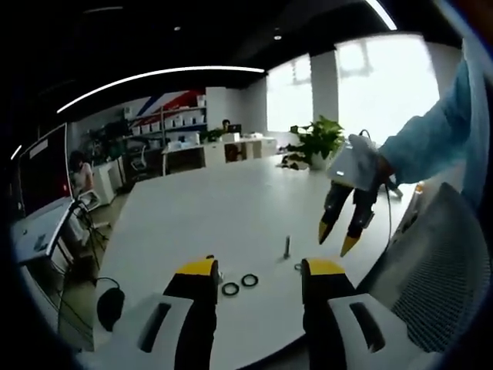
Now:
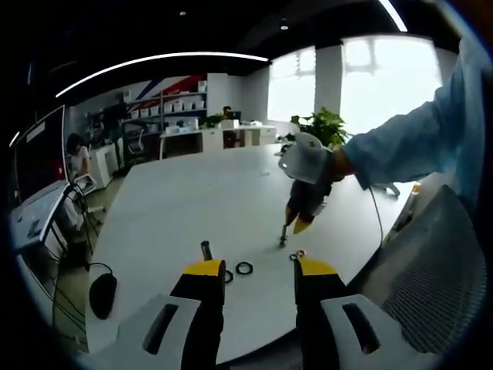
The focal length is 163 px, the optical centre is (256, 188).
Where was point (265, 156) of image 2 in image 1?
[267, 168]
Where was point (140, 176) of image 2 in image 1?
[144, 192]
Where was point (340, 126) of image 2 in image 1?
[338, 132]
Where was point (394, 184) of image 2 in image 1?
[399, 186]
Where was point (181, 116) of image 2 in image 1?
[182, 131]
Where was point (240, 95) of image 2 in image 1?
[239, 108]
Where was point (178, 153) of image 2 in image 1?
[181, 169]
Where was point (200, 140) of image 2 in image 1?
[202, 155]
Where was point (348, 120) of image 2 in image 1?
[347, 126]
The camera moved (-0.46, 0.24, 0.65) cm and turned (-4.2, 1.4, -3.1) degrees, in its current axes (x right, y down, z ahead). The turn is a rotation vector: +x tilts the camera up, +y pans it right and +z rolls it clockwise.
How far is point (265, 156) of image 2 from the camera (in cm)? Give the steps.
Match in image 1: (267, 168)
Lens distortion: small
With the camera's turn undone = (267, 168) rotated by (4.2, -1.4, 3.1) degrees = (265, 156)
Parallax in x = 265 − 265 = 0 px, too small to triangulate
Depth by eye ≈ 107.3 cm
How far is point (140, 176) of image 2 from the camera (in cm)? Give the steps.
Match in image 1: (144, 192)
Lens distortion: too large to triangulate
Depth by eye ≈ 75.1 cm
